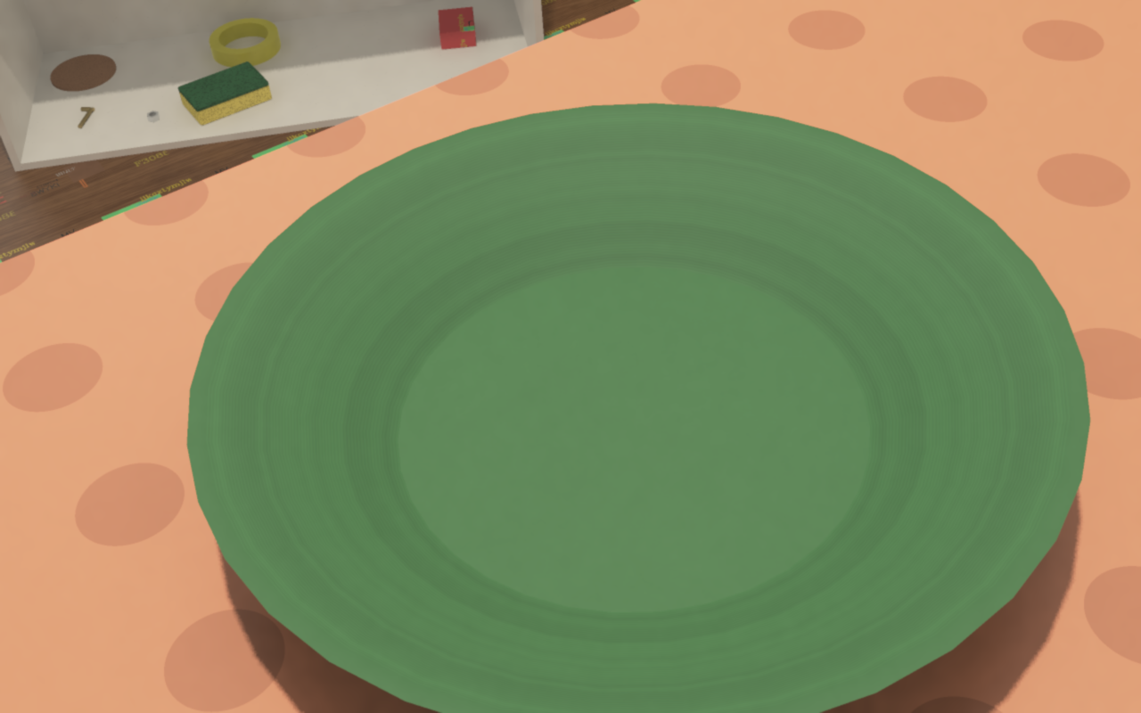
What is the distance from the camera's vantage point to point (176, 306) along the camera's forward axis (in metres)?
0.282

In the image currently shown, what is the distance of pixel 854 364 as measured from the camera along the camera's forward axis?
0.830ft

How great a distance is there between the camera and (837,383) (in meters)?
0.250

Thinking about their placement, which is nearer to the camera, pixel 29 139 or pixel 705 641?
pixel 705 641

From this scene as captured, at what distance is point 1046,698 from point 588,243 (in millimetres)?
125

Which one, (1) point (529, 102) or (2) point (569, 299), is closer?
(2) point (569, 299)

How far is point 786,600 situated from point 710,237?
0.090 metres

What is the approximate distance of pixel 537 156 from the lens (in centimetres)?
28.4

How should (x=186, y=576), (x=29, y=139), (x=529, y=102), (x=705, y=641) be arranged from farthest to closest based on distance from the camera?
(x=29, y=139) > (x=529, y=102) > (x=186, y=576) > (x=705, y=641)

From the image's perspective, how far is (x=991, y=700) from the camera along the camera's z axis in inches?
8.11

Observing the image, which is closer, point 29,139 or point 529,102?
point 529,102

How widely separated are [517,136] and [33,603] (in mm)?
130

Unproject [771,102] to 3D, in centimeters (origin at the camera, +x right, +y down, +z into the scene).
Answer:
(4.8, -6.0, 32.4)

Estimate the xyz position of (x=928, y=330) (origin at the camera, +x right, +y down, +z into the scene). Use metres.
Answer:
(0.065, -0.005, 0.249)

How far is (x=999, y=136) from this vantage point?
310 millimetres

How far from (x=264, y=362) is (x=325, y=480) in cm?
2.7

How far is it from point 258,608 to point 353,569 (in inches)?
0.91

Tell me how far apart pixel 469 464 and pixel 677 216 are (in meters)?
0.073

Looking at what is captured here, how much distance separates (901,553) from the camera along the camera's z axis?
21.3 cm

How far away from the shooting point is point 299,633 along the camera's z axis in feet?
0.643

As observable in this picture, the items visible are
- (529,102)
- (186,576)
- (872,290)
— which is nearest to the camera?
(186,576)

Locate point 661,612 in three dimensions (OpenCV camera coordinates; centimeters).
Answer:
(1.4, 4.0, 21.6)

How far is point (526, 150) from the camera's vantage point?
0.284 m
